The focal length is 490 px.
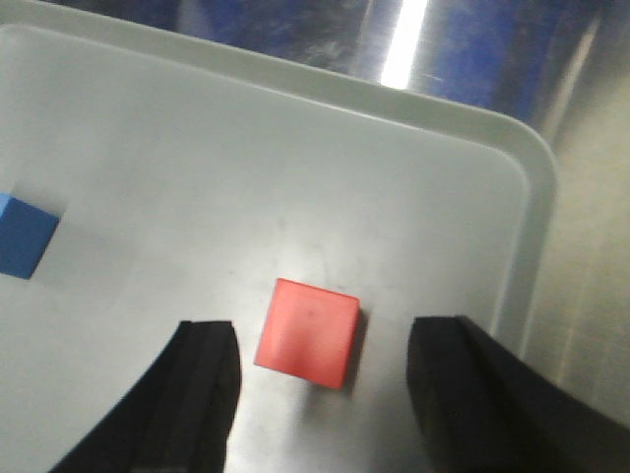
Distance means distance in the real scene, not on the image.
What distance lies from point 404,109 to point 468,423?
0.191 meters

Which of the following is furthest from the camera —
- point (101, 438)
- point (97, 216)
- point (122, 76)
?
point (122, 76)

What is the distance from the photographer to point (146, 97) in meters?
0.295

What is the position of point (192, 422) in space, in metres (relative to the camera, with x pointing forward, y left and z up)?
(0.095, 0.024, -0.039)

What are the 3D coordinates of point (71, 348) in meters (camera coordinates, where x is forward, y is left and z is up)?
(0.240, 0.119, -0.063)

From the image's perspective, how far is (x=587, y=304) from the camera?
0.230 m

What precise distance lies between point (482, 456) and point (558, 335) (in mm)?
158

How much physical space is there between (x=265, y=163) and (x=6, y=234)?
0.419 ft

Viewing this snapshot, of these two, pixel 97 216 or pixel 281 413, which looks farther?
pixel 97 216

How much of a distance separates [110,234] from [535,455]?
0.773 ft

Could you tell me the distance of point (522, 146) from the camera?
24.8cm

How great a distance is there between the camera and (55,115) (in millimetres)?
299

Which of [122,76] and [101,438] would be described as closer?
[101,438]

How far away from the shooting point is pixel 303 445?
0.218 m

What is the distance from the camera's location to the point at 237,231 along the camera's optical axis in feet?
0.822

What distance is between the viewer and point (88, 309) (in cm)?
24.6

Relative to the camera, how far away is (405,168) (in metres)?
0.254
